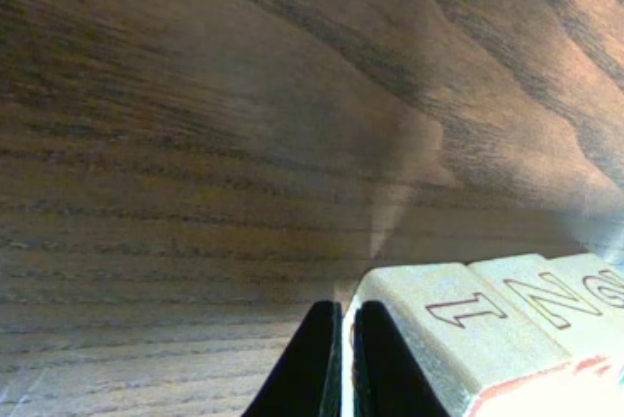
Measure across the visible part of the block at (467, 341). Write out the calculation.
True span ~ 3.2 cm
Edges: (393, 268), (526, 400)
Span in pixels = sqrt((526 - 393)**2 + (400 - 268)**2) = 187 px
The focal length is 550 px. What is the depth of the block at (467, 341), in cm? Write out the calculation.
Distance from the camera = focal length * true span / span in pixels = 550 * 3.2 / 187 = 9.4 cm
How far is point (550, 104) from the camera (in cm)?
11.5
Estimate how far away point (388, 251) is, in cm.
10.7
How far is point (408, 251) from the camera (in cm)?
11.1
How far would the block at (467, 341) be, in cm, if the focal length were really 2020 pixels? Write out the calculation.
Distance from the camera = focal length * true span / span in pixels = 2020 * 3.2 / 187 = 34.6 cm
